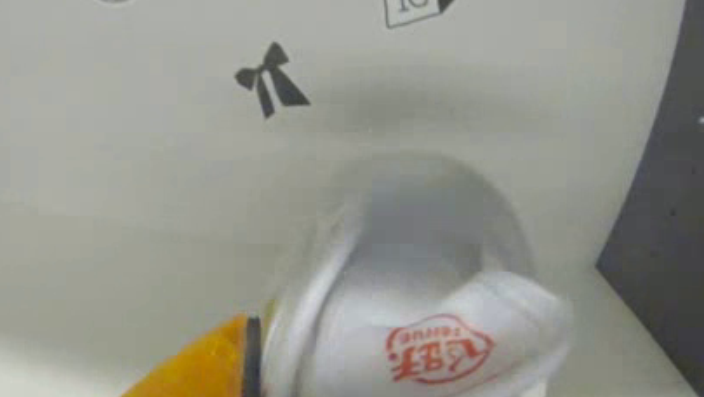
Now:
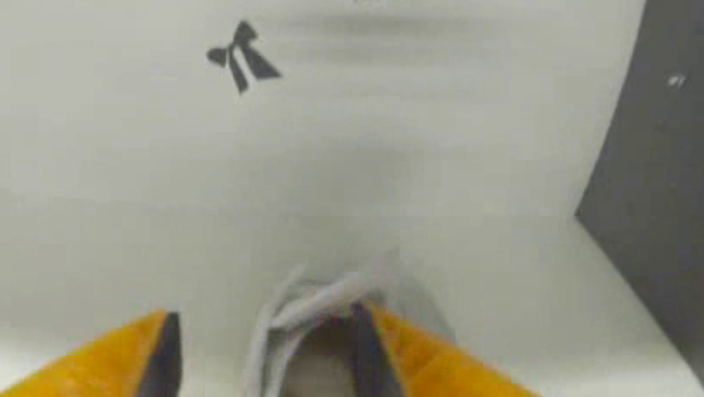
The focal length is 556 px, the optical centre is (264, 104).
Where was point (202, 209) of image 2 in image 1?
[215, 236]
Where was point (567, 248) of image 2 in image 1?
[587, 296]
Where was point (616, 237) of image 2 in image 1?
[637, 284]
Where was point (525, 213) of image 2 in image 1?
[546, 259]
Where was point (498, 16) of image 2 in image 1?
[529, 51]
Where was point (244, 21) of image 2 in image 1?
[275, 44]
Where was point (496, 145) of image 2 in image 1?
[520, 185]
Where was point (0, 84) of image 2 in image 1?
[25, 91]
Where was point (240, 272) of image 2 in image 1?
[248, 299]
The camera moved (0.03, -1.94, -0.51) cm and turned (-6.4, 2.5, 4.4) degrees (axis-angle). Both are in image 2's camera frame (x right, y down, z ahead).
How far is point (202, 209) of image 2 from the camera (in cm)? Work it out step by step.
Match in image 1: (215, 236)
Lens distortion: too large to triangulate
Depth by eye: about 37.1 cm
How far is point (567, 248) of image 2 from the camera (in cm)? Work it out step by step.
Match in image 1: (587, 296)
Lens distortion: too large to triangulate
Depth by eye: about 31.3 cm
